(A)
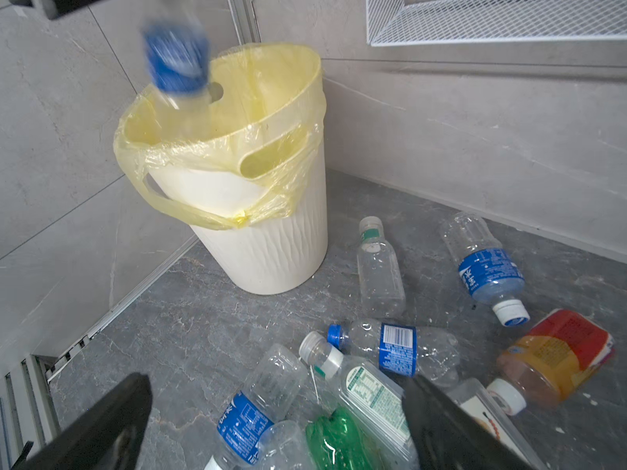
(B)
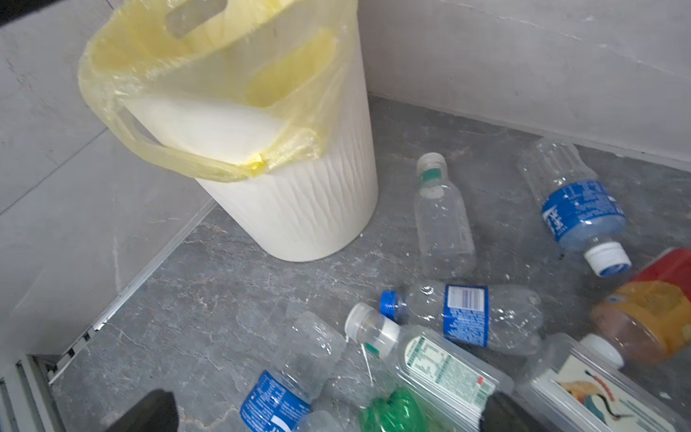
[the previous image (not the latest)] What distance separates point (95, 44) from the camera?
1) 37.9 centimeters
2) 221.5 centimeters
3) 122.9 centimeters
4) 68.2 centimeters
1)

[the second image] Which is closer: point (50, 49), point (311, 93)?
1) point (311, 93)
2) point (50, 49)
1)

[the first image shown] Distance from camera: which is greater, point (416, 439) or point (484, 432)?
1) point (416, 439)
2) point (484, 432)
1)

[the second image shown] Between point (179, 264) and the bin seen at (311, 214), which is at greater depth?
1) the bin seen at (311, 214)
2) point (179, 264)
2)

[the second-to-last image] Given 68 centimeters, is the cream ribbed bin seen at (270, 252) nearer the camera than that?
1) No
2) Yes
2)

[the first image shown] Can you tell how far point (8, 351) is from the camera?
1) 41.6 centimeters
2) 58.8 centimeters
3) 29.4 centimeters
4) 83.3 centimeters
1)

